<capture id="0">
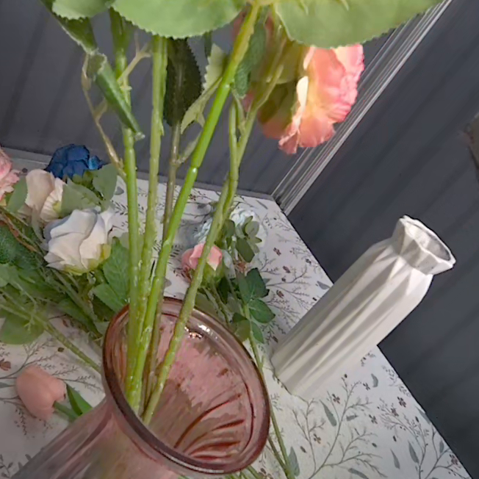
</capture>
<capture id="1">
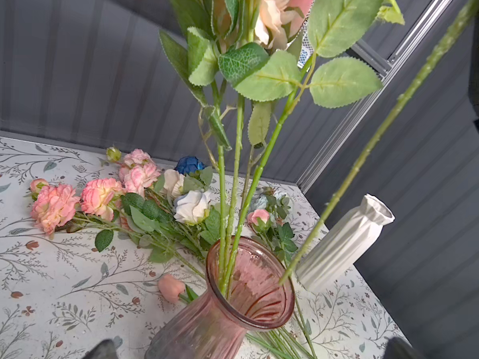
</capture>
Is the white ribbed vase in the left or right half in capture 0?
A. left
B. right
B. right

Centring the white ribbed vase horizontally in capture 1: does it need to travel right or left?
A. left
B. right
A. left

